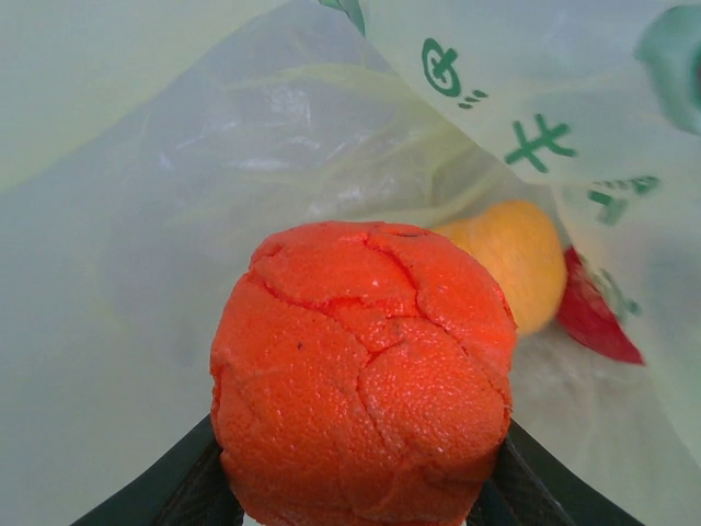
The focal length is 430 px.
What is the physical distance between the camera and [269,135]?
0.25m

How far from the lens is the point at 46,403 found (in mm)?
188

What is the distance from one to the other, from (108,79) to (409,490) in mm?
275

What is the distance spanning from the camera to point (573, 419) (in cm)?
21.5

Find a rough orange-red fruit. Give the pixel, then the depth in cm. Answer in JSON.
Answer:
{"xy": [362, 373], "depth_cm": 6.7}

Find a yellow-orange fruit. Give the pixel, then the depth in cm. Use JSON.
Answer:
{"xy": [512, 261], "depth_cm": 17.9}

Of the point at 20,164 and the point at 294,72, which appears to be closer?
the point at 20,164

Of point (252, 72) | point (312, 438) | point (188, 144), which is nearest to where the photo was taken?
point (312, 438)

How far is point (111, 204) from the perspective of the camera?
223 millimetres

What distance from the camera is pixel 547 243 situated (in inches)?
7.35

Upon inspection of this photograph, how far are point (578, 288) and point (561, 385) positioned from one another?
0.205 feet

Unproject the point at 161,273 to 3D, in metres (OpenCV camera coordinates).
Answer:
(-0.094, 0.004, 0.214)

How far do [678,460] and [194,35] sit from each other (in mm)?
362

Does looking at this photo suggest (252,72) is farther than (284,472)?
Yes

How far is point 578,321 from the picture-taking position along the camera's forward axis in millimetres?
192

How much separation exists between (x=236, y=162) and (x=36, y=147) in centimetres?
10.6

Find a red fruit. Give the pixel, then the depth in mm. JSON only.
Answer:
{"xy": [595, 321], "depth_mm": 185}

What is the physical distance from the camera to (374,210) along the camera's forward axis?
0.24 m

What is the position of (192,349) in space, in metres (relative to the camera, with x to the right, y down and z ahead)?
(-0.075, 0.040, 0.203)

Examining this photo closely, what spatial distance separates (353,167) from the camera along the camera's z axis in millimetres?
248
